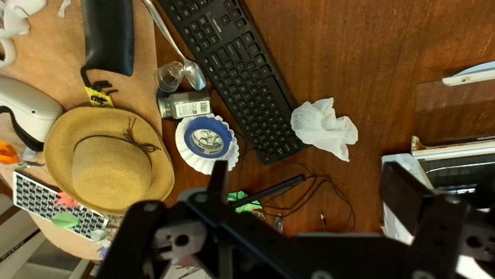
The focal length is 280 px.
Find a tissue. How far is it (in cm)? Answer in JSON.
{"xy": [324, 126], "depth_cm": 61.3}
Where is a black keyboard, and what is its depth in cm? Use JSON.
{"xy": [241, 79], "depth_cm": 58.4}
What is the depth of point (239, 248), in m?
0.087
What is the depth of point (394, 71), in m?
0.557
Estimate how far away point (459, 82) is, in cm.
51.8
